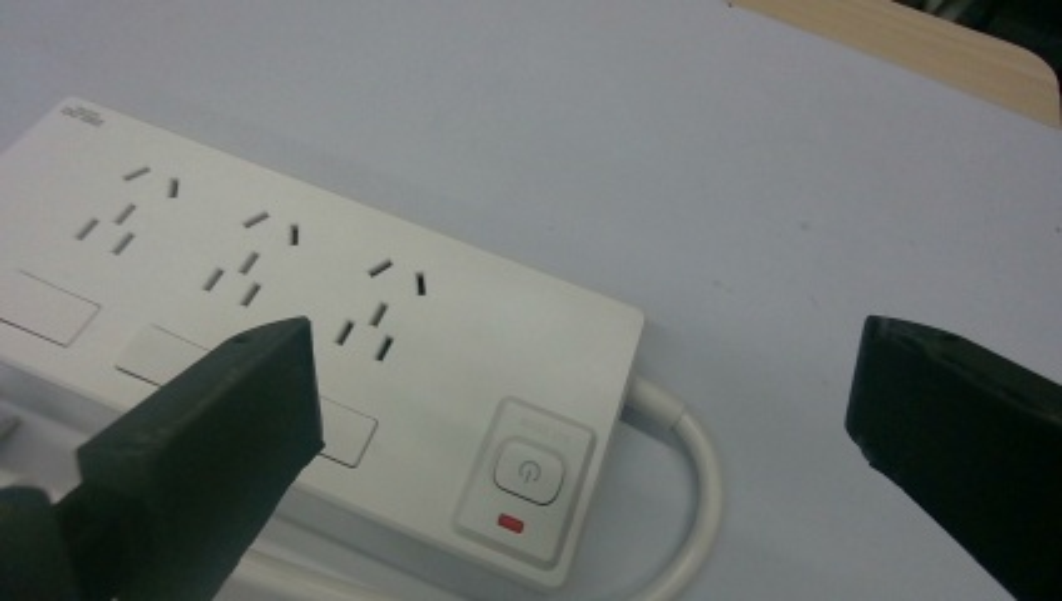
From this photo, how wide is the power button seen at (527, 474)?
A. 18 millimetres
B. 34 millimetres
A.

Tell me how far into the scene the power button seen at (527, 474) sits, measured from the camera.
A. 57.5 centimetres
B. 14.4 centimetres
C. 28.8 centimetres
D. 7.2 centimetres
B.

